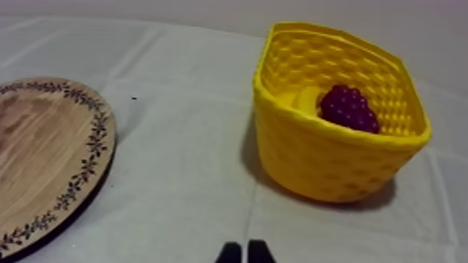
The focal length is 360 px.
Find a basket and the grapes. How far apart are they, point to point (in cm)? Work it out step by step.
Basket: at (334, 159), depth ≈ 30.5 cm
Grapes: at (349, 107), depth ≈ 41.2 cm
Offset across the image ≈ 7.9 cm
Depth offset = 41.2 - 30.5 = 10.7 cm
Total distance = √(offset across the image² + depth offset²) = √(7.9² + 10.7²) = 13.3 cm
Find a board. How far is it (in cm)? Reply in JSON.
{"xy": [24, 164], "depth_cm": 32.9}
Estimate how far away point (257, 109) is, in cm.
31.9
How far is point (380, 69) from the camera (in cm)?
43.3
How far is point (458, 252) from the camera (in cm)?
34.1
